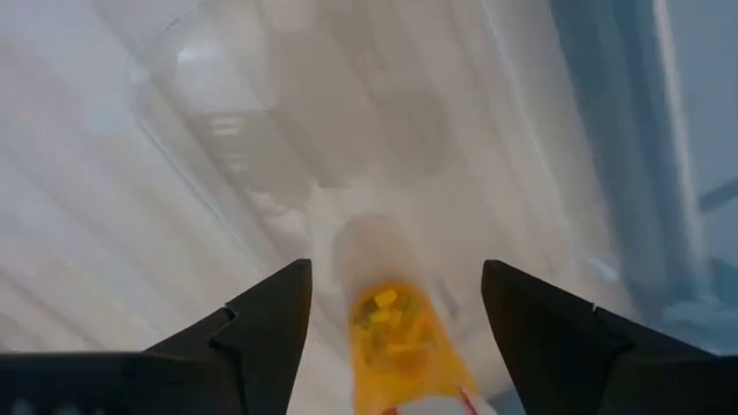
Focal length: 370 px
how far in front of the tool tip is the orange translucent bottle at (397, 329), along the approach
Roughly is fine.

Approx. 2 cm.

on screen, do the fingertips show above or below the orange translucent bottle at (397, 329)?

Above.

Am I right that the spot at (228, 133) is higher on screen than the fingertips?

Yes.

